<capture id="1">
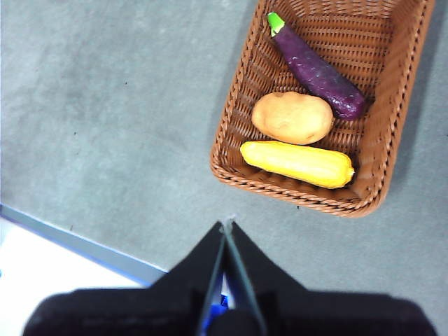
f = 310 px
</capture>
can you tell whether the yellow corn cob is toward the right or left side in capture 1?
Right
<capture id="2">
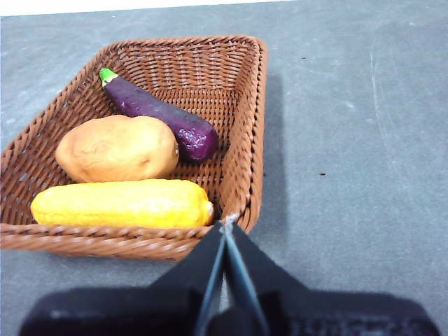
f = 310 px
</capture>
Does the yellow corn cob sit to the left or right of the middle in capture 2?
Left
